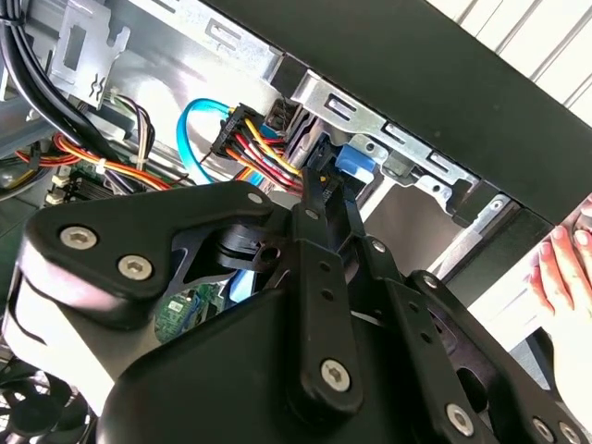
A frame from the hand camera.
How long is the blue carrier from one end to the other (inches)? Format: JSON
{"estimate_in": 0.7}
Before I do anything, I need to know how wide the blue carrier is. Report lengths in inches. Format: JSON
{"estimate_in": 0.4}
